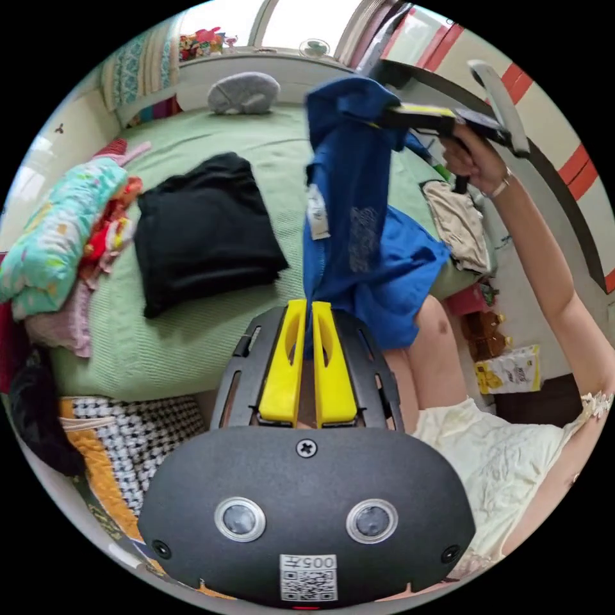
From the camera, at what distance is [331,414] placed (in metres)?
0.063

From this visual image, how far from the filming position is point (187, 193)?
0.847ft

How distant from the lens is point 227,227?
0.891ft

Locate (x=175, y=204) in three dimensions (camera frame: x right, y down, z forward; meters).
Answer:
(-0.250, -0.196, 0.239)

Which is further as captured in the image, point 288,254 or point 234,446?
point 288,254

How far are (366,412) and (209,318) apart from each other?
0.294m

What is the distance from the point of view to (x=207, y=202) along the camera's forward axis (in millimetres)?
266

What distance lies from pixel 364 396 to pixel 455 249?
24.04 inches

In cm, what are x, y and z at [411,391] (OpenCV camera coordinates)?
(20.0, 16.0, 30.3)

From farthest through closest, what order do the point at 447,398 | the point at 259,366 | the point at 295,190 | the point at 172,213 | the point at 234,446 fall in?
the point at 295,190, the point at 447,398, the point at 172,213, the point at 259,366, the point at 234,446

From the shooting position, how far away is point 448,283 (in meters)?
0.473

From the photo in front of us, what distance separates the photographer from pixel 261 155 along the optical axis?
0.422 m

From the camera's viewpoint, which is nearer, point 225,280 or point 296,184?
point 225,280

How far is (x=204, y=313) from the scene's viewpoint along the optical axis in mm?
279

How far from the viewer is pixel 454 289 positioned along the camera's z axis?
517mm

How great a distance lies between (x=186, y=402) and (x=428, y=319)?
2.350ft

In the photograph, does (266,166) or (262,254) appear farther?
(266,166)

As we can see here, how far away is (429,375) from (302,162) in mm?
675

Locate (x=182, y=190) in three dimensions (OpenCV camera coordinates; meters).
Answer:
(-0.259, -0.242, 0.257)

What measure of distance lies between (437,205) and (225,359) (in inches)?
30.95

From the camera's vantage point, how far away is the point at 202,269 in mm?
243

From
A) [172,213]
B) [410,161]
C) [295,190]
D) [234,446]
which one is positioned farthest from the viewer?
[410,161]

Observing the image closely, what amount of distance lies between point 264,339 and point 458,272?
2.246ft
